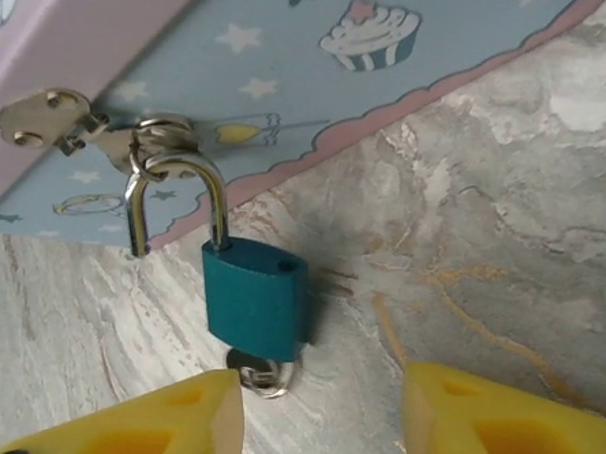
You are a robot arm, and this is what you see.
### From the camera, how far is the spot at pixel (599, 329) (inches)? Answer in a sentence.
The z-distance from the camera to the spot at pixel (599, 329) is 3.3 inches.

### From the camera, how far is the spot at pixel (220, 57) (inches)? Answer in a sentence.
The z-distance from the camera to the spot at pixel (220, 57) is 3.4 inches.

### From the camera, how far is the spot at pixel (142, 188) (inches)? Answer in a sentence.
The z-distance from the camera to the spot at pixel (142, 188) is 4.0 inches.

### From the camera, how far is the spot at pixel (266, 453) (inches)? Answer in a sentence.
The z-distance from the camera to the spot at pixel (266, 453) is 5.3 inches.

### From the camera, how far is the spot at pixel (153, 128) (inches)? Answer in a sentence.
The z-distance from the camera to the spot at pixel (153, 128) is 3.9 inches.

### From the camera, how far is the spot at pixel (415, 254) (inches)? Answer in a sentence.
The z-distance from the camera to the spot at pixel (415, 254) is 4.3 inches.

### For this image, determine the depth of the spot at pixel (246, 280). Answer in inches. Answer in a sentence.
The scene depth at the spot at pixel (246, 280) is 4.4 inches.

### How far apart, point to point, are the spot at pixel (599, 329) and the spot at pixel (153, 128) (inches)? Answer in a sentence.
The 3D distance between the spot at pixel (599, 329) and the spot at pixel (153, 128) comes to 3.3 inches.

